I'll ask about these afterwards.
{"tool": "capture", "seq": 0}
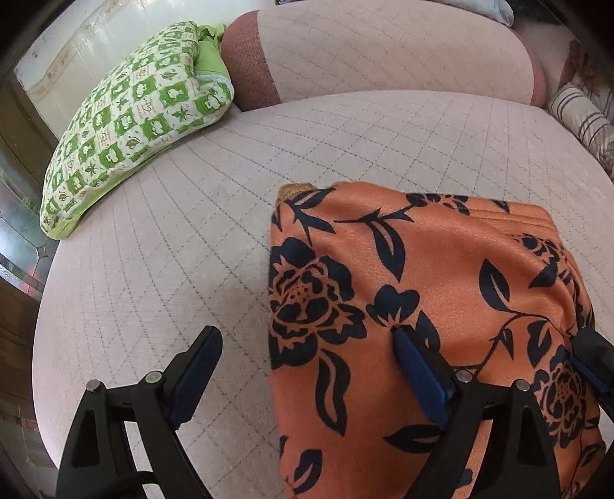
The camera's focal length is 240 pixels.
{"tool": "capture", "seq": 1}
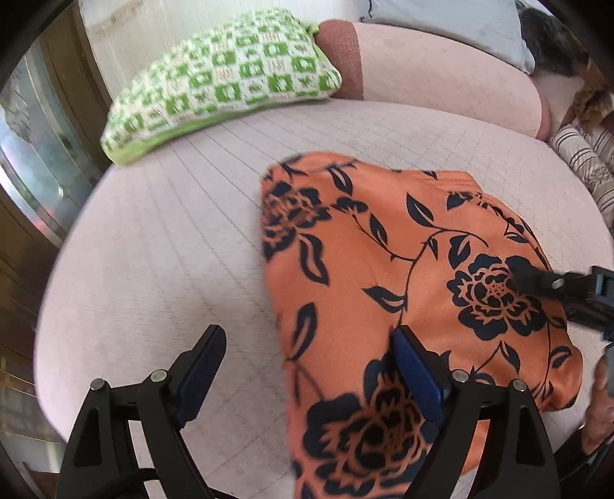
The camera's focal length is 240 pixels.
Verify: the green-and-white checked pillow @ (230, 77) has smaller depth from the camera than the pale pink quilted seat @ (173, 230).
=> No
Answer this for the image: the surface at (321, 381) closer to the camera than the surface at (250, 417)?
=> Yes
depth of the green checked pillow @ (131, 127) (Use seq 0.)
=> Its depth is about 0.242 meters.
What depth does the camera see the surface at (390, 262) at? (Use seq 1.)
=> Roughly 0.142 meters from the viewpoint.
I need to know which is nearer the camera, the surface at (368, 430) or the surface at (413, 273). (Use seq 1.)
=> the surface at (368, 430)
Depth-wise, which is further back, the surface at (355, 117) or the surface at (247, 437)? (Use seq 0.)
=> The surface at (355, 117).
